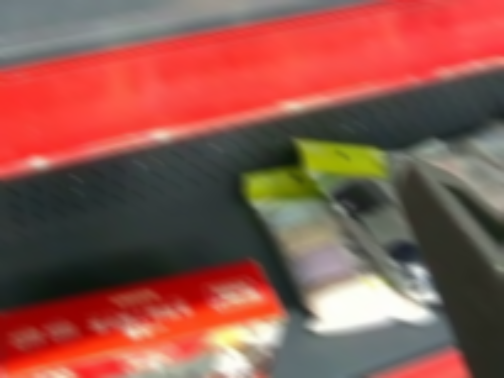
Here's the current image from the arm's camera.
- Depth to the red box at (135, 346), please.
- Approximately 18.2 in
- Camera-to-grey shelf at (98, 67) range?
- Approximately 8.7 in
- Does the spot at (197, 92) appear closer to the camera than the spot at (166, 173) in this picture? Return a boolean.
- True
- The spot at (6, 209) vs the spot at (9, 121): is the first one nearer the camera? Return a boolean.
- False
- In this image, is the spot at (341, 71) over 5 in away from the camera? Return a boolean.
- True
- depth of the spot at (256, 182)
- Approximately 30.4 in
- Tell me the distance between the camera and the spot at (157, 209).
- Approximately 29.5 in
